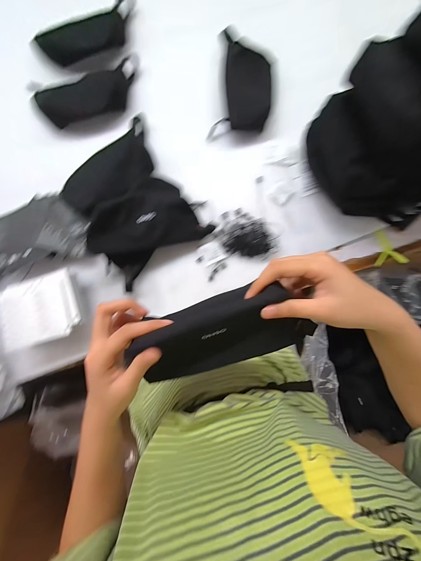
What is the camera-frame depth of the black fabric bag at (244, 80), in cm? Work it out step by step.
Edge pixels: (227, 29), (230, 128)
Physical size across the view ≈ 20.0 cm
Apparent size = √((230 - 227)² + (128 - 29)²) = 99 px
Focal length ≈ 220 px
Distance = focal length · physical size / apparent size = 220 · 20.0 / 99 = 44.4 cm
